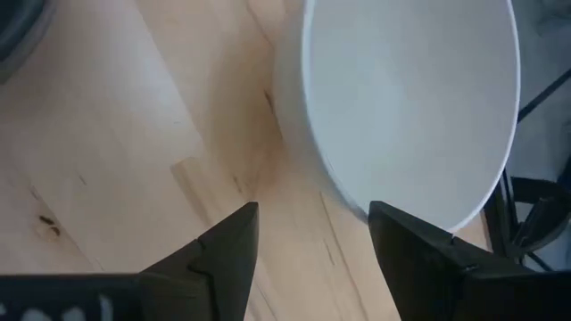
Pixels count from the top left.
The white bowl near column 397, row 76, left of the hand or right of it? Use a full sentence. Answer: Relative to the end effector, the white bowl falls on the right.
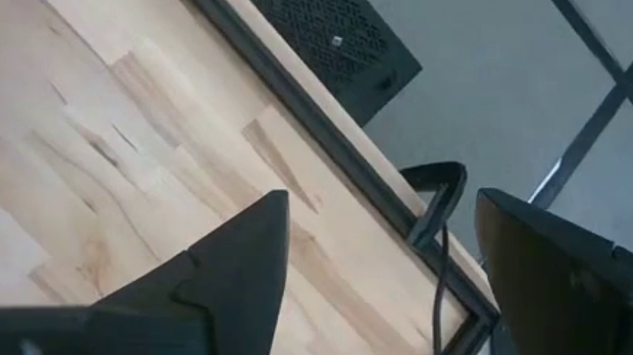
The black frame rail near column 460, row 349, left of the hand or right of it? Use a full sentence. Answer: Relative to the end effector, the black frame rail near column 460, row 349 falls on the right.
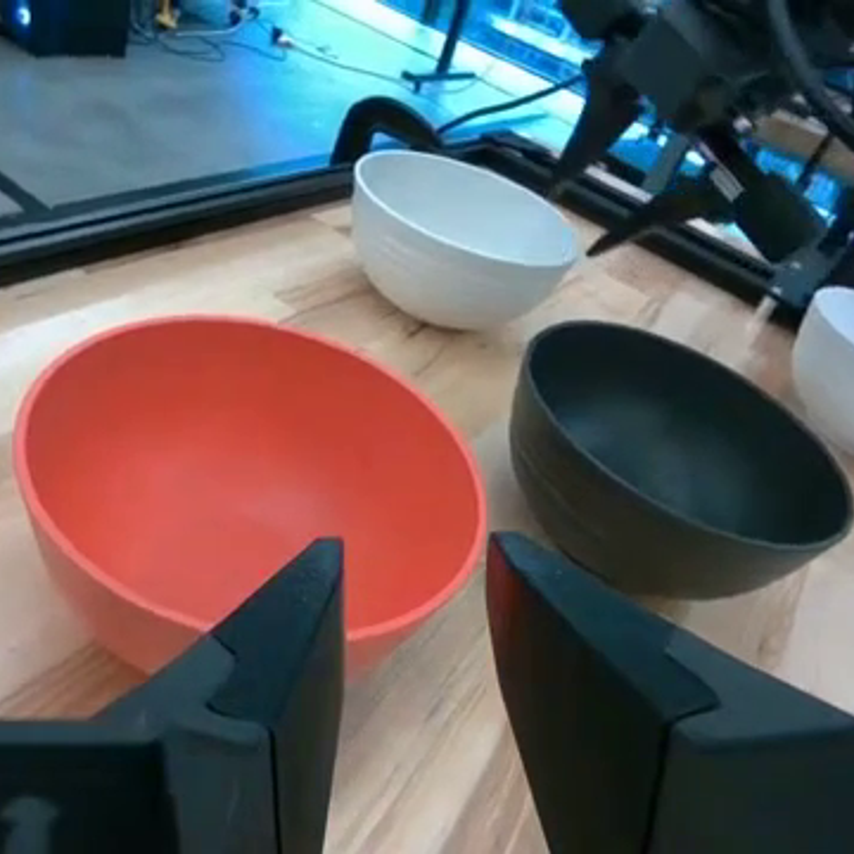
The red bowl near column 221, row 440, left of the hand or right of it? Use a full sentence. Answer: Relative to the end effector, the red bowl falls on the left.
